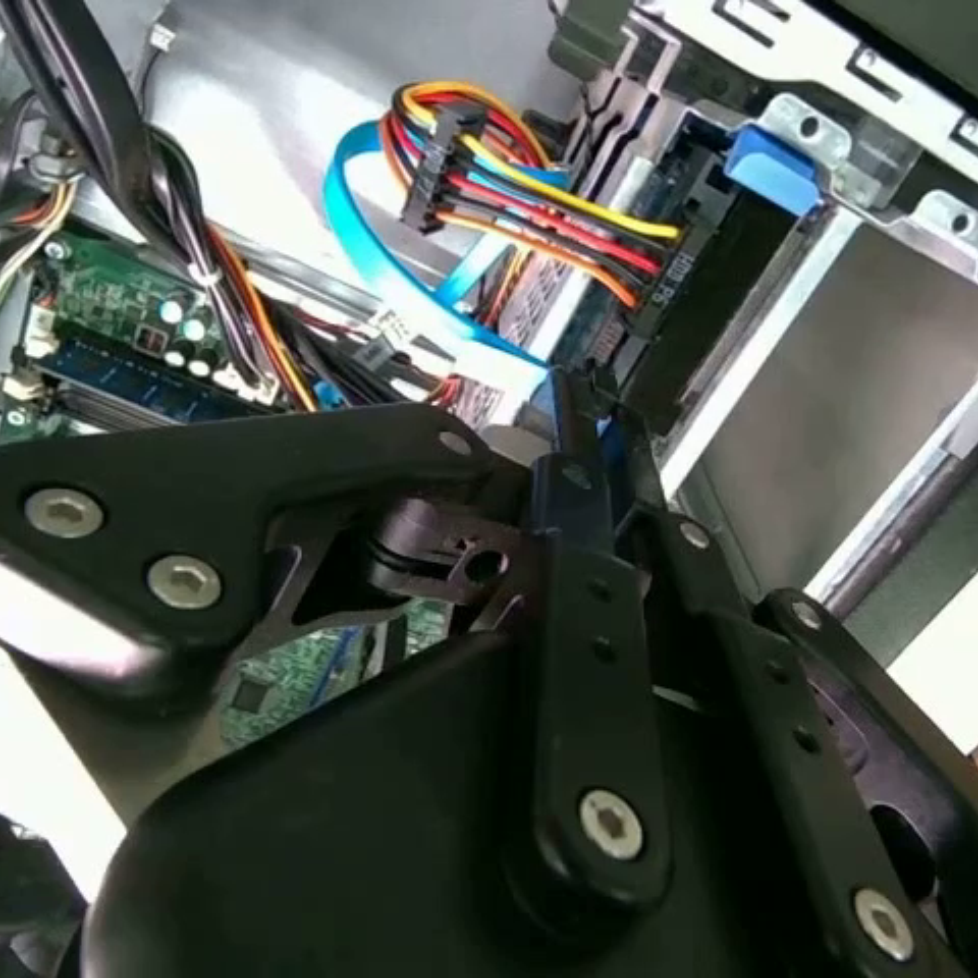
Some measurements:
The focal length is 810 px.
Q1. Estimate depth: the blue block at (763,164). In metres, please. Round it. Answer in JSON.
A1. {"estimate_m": 0.14}

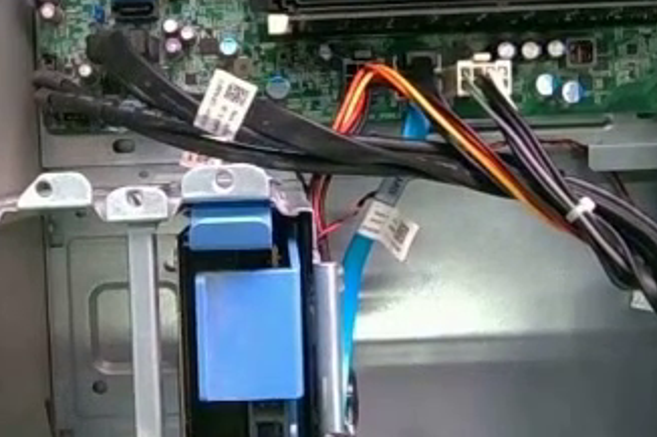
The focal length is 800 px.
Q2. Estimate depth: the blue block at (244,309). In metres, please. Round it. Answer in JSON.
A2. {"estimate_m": 0.16}

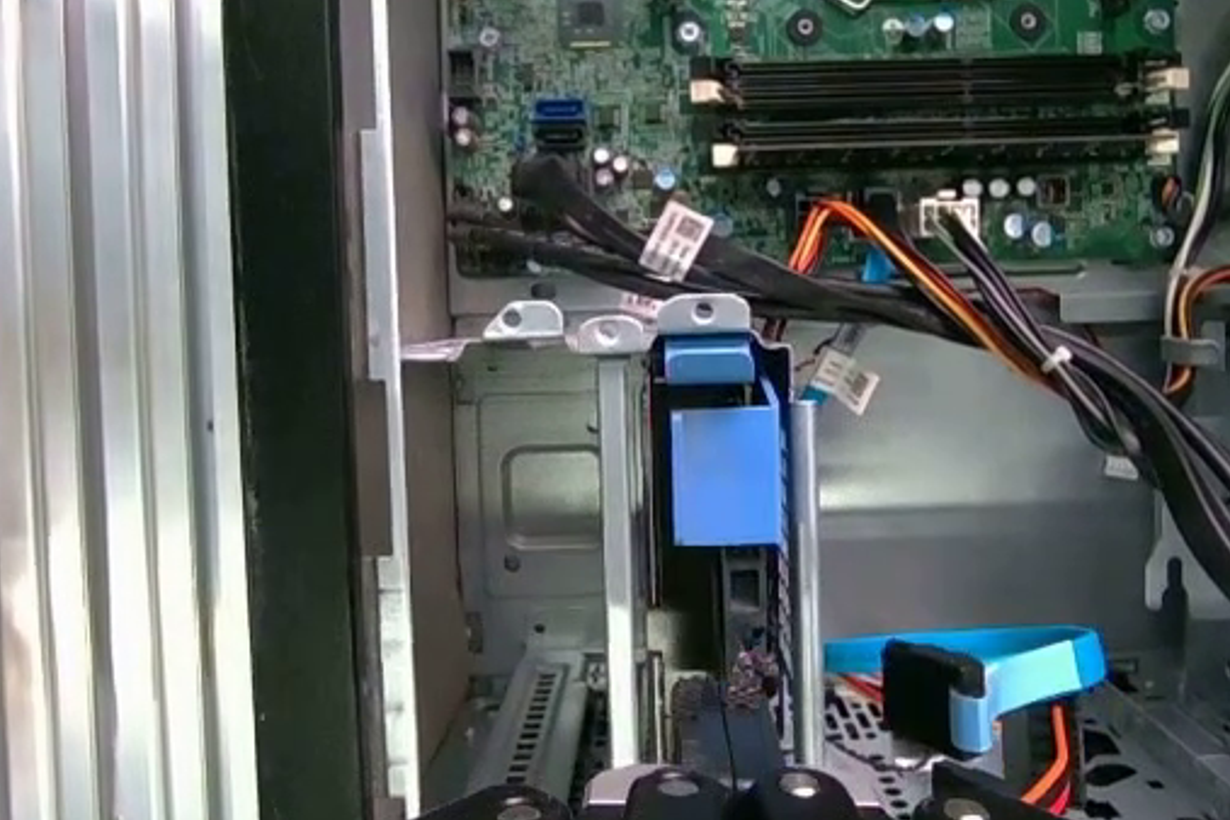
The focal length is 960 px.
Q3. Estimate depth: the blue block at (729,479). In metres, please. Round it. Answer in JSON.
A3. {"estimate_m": 0.18}

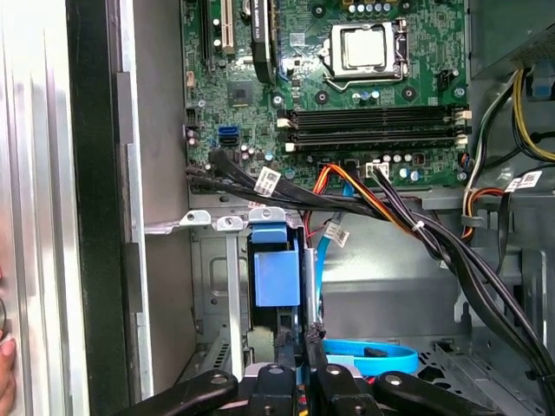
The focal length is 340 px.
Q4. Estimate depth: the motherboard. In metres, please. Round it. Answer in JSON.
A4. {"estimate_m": 0.30}

